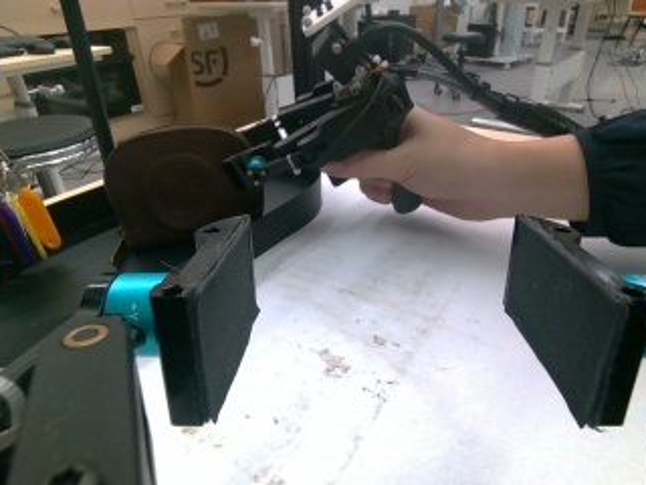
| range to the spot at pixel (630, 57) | 4.23 metres. |
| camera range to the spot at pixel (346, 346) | 0.25 metres. |
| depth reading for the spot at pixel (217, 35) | 2.43 metres. |
